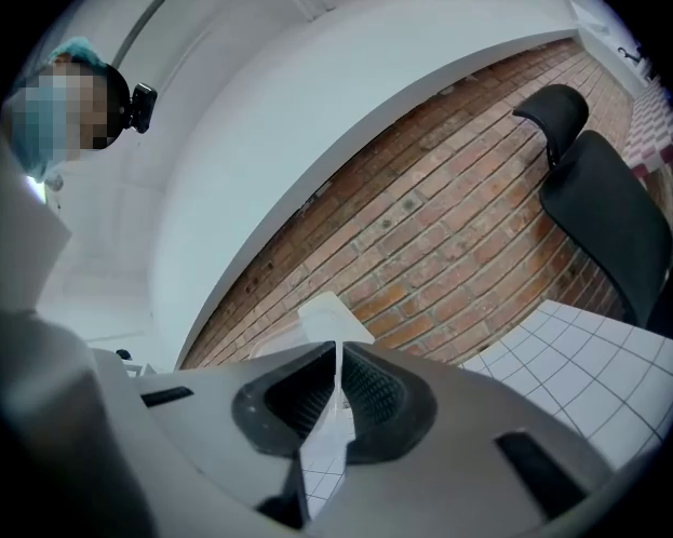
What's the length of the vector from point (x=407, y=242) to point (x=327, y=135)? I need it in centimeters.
Around 37.8cm
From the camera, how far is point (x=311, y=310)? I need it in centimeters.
Around 39.1cm
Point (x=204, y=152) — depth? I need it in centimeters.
Around 59.9cm
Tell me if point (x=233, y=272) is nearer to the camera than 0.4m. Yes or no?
No
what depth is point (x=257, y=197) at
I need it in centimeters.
Around 48.7cm
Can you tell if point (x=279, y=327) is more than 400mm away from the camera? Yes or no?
Yes
